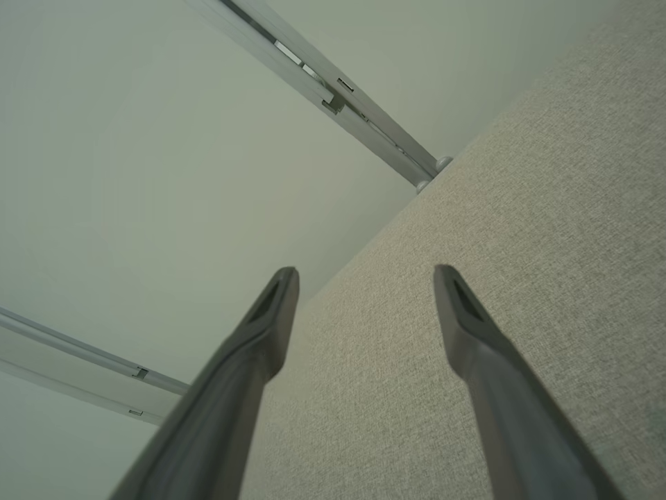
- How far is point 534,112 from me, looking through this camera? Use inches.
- 11.6in
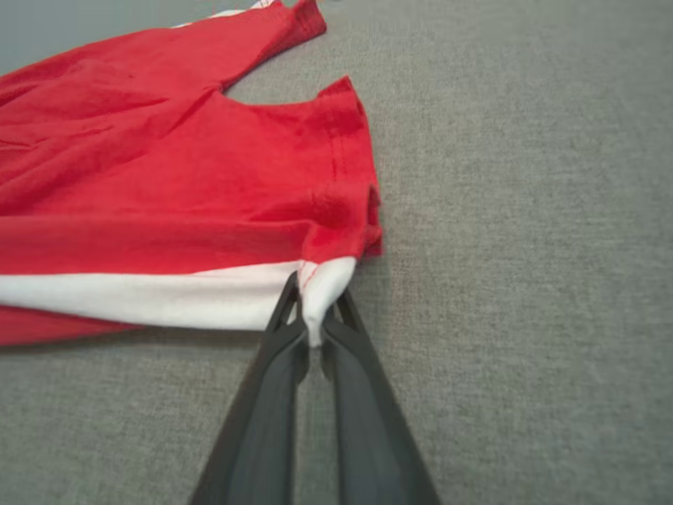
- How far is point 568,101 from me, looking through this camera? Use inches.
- 6.3in
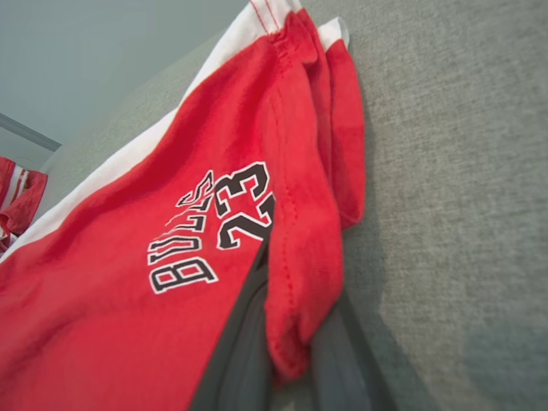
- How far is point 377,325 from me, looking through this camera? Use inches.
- 3.0in
